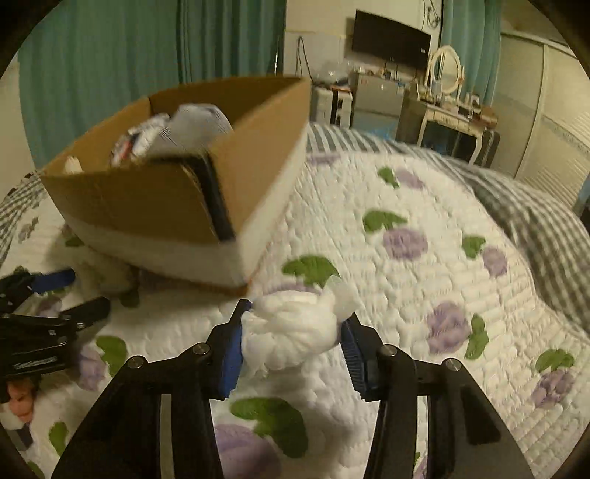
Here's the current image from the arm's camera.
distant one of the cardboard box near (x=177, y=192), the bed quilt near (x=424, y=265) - The bed quilt
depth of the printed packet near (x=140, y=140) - 152 mm
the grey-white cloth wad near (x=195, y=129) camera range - 137 mm
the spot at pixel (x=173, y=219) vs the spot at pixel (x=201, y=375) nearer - The spot at pixel (x=201, y=375)
